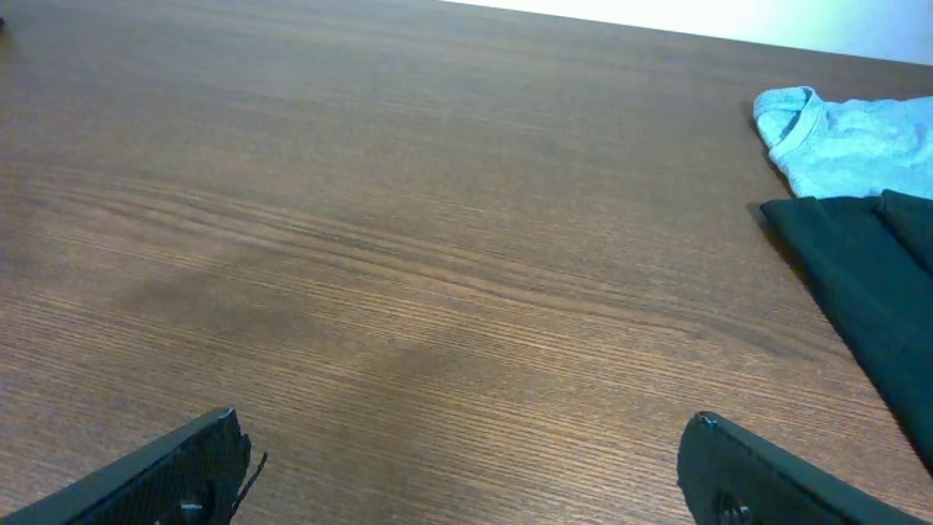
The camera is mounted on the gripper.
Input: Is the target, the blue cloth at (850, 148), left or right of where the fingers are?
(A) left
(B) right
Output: (B)
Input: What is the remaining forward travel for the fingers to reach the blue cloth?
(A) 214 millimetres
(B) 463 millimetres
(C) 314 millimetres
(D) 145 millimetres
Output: (C)
